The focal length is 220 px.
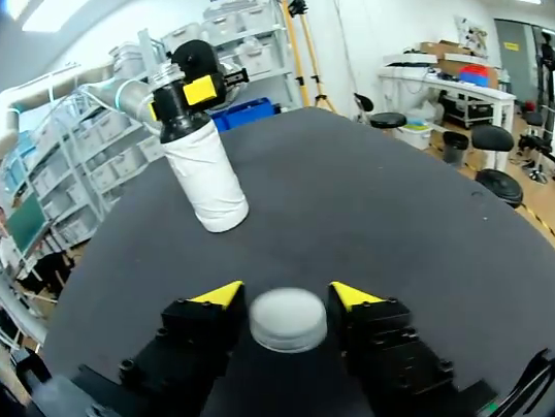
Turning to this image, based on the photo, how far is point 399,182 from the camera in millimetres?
244

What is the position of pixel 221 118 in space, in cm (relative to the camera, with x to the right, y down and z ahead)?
(-47.2, -74.5, 165.5)

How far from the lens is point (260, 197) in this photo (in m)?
0.301

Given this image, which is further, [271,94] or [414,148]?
[271,94]

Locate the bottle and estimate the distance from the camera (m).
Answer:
(206, 166), 0.209 m

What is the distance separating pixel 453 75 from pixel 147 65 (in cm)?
264.3

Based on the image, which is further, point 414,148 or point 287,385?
point 414,148

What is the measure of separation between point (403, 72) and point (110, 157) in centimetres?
314.4

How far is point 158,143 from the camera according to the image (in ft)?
5.708

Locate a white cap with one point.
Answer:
(286, 319)

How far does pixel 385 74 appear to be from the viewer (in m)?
1.756

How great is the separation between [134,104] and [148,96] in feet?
0.168

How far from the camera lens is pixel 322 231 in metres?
0.214

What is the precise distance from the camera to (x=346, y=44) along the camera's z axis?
185.3cm

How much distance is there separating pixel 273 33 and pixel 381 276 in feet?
7.462

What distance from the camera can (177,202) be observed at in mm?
367

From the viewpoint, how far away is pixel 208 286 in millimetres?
192

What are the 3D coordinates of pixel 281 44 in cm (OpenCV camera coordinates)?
(1.2, -153.4, 162.3)

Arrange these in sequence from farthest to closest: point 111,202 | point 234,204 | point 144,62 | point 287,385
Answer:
point 111,202 > point 144,62 > point 234,204 > point 287,385
